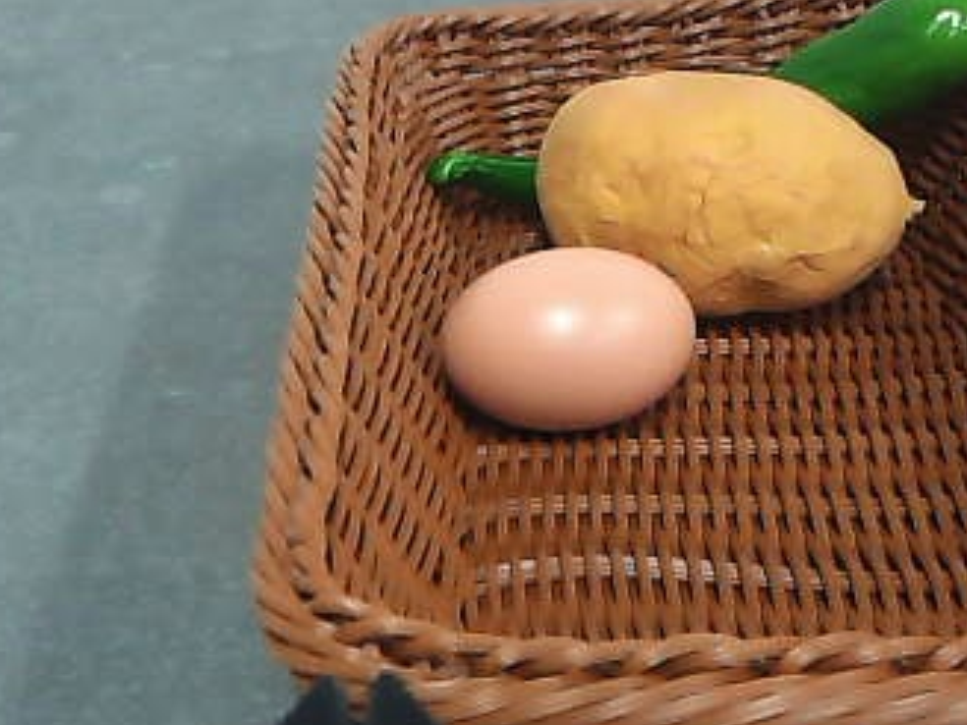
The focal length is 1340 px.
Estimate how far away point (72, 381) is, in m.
0.378
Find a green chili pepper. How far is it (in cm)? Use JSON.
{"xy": [921, 45], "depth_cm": 36.3}
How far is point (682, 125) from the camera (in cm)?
33.2
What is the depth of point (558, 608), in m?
0.277
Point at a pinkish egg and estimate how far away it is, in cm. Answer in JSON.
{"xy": [567, 337], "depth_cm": 30.2}
